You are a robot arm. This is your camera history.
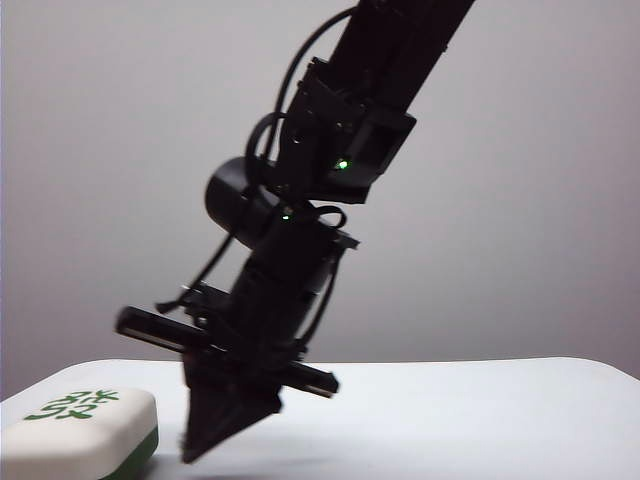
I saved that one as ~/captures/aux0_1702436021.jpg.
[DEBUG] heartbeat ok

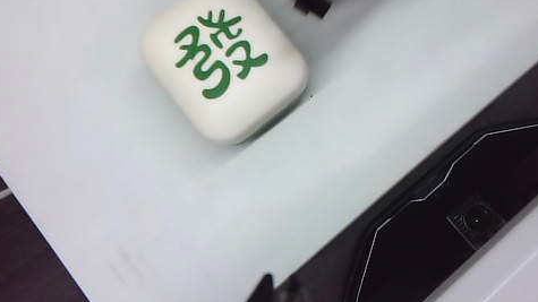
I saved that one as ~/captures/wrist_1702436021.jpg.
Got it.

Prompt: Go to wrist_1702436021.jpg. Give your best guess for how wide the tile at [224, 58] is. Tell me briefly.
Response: roughly 8.8 centimeters

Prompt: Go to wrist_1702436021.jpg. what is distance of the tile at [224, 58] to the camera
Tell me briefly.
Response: It's 35.3 centimeters away.

